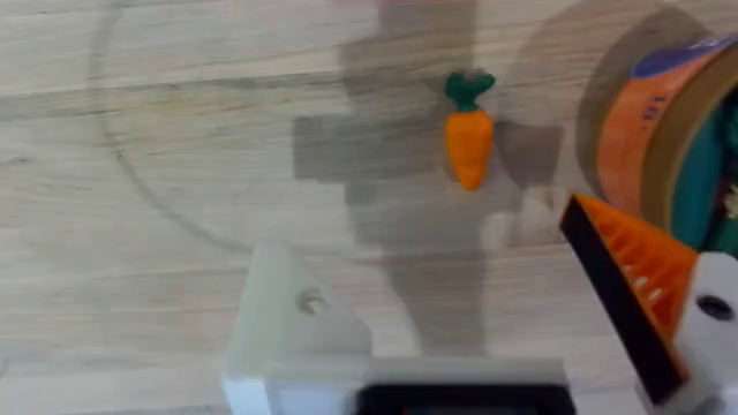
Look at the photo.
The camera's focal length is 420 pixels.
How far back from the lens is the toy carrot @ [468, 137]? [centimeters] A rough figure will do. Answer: 26 cm.
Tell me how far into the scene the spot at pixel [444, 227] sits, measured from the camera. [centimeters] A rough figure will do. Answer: 31 cm.
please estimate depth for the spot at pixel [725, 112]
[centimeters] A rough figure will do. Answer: 20 cm.
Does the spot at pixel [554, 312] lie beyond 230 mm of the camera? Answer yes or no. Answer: Yes.
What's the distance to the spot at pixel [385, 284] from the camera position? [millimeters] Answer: 321 mm.
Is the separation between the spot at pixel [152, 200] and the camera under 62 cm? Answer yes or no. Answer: Yes.
